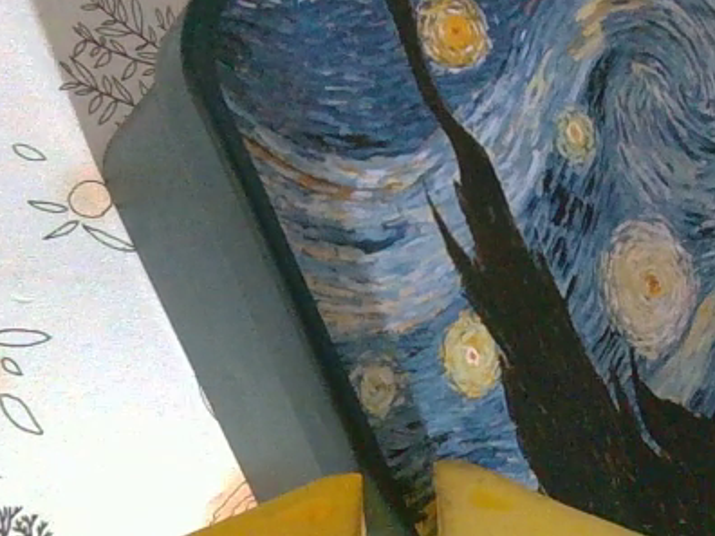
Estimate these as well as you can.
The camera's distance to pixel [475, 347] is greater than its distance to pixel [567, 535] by 2.9 centimeters.
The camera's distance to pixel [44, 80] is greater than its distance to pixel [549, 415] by 3.8 centimeters.
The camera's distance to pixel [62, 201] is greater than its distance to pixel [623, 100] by 2.3 centimeters.
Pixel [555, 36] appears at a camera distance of 11.4 centimeters.
